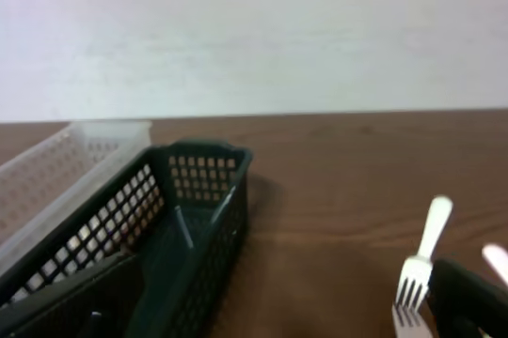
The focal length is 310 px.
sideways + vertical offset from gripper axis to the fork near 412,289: 115 mm right, 141 mm down
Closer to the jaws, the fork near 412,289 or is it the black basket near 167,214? fork
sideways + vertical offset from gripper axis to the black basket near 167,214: 144 mm left, 138 mm down
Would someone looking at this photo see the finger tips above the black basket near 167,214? no
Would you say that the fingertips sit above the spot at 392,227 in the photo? no
